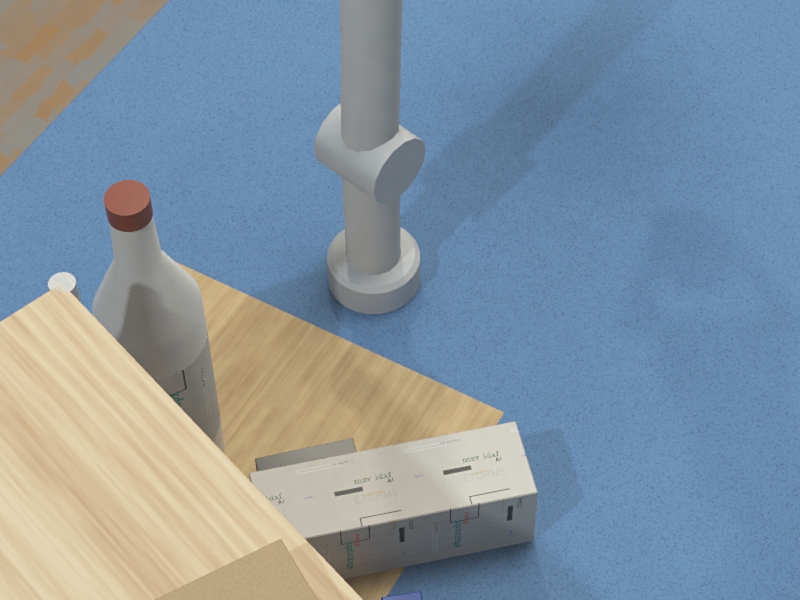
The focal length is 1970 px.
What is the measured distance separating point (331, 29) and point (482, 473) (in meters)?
0.533

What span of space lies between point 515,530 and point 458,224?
1.013 ft

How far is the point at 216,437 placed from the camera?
1.472m

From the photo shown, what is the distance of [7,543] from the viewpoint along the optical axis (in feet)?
3.644

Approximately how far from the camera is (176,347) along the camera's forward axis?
4.425 feet

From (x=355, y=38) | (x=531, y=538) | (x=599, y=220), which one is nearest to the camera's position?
(x=355, y=38)

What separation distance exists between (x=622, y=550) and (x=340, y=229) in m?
0.374

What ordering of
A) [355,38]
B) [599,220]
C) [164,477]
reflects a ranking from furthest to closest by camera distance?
[599,220]
[355,38]
[164,477]

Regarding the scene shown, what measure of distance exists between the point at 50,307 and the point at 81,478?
5.01 inches

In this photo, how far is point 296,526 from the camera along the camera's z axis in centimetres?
138.9

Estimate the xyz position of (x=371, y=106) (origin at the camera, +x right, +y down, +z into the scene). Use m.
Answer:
(-0.020, -0.139, 1.411)

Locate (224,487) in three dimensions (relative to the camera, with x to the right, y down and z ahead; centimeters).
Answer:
(-10.1, 10.8, 113.1)

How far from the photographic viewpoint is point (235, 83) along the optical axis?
1741 mm

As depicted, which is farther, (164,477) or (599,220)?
(599,220)

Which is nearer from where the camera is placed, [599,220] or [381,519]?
[381,519]

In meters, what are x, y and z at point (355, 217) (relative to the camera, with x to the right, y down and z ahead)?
(-0.034, -0.063, 1.514)

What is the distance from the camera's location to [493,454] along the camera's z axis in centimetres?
142.3

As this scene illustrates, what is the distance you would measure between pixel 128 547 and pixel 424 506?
33.5 centimetres

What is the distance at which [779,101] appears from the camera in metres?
1.720

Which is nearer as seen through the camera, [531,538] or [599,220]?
[531,538]

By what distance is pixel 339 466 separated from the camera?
55.83 inches

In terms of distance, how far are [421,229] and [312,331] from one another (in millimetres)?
136

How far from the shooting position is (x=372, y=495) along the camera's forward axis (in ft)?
4.604
